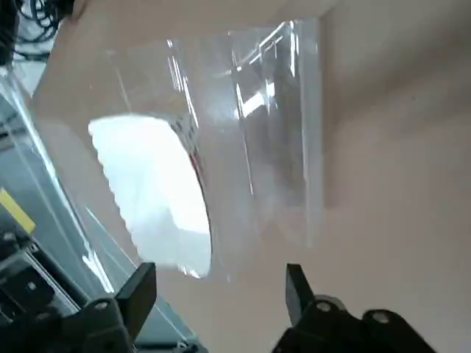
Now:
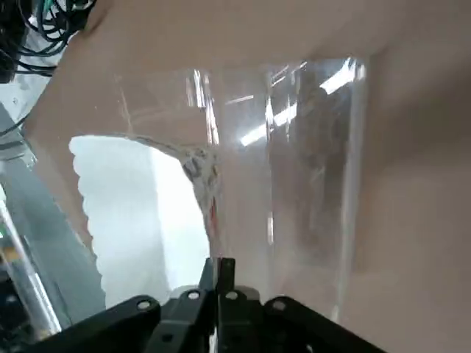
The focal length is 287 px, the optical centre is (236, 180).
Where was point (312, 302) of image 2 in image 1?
[302, 240]
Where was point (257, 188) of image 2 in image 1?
[244, 144]
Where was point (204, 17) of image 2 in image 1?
out of view
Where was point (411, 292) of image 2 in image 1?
[381, 219]
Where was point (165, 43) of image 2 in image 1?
[150, 21]
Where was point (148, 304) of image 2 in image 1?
on the gripper
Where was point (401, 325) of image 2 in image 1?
[376, 249]
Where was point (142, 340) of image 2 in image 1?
on the gripper
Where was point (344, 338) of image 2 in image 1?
on the gripper
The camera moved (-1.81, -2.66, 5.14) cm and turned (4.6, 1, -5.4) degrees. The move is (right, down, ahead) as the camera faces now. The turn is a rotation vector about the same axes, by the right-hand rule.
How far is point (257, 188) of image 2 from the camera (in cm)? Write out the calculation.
In image 1: (244, 144)
Lens distortion: small
With the camera's turn undone = (244, 144) rotated by (-4.6, -1, 5.4) degrees = (241, 168)
Shift in y = 168 - 188 = -20 px
Pixels from centre = 168 - 180 = -12 px
Depth = (focal length × move down - pixels from centre × move ahead) / shift = (287 × (-2.66) - (-12) × 5.14) / (-20) = (-763.42 - (-61.68)) / (-20) = -701.74 / (-20) = 35.1 cm
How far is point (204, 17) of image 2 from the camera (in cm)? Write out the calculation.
In image 1: out of view, so can't triangulate
Estimated depth ≈ 30.3 cm
